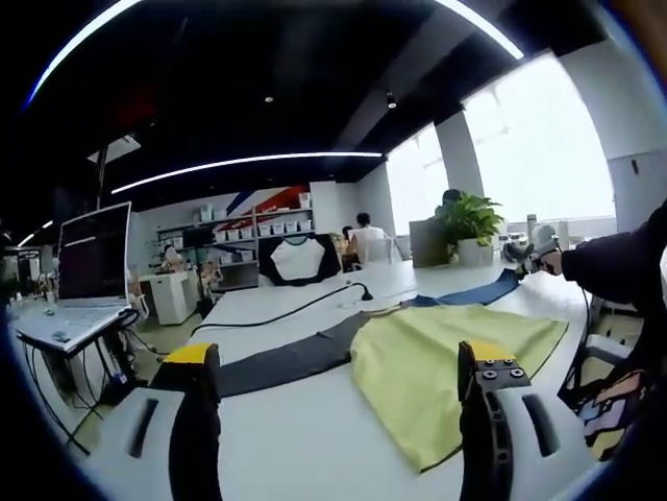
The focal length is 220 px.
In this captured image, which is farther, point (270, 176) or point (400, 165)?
point (270, 176)

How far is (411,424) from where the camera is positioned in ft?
0.550

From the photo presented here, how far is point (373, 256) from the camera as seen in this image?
3.058m

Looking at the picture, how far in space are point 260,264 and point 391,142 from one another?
3890 millimetres

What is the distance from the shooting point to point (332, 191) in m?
5.596

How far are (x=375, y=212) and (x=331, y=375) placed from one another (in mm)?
5131

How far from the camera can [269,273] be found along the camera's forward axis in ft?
3.827

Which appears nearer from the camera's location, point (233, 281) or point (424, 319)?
point (424, 319)

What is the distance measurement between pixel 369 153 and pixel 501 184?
2709 millimetres

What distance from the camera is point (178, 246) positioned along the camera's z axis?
4347 mm

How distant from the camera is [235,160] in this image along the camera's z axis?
11.097ft

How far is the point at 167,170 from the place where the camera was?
3.350 meters

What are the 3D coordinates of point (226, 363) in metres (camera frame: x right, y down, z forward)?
(-0.215, 0.217, 0.328)

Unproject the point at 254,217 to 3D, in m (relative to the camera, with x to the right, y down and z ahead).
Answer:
(-2.073, -0.726, 4.928)

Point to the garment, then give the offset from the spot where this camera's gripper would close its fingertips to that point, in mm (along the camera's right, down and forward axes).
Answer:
(443,350), offset (163, 110, 168)

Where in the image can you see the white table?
[292,438]

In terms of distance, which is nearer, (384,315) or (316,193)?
(384,315)

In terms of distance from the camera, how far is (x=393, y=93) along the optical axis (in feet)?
7.605

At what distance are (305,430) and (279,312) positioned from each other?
49.2 cm
